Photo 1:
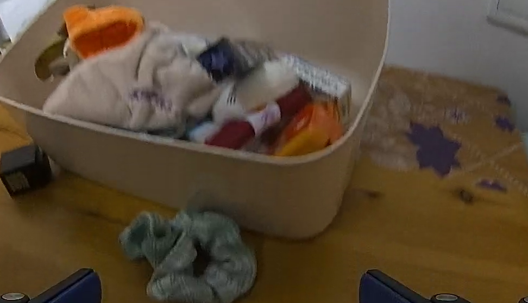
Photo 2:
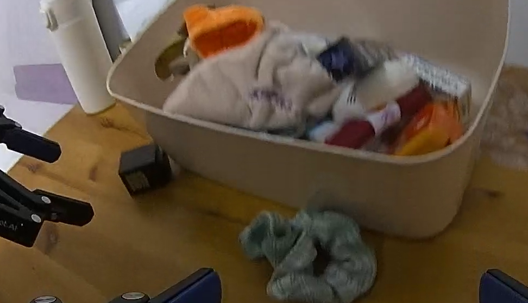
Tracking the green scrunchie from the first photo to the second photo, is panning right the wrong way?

no

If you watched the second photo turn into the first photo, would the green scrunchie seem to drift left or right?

left

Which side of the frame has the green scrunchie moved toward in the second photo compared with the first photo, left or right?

right

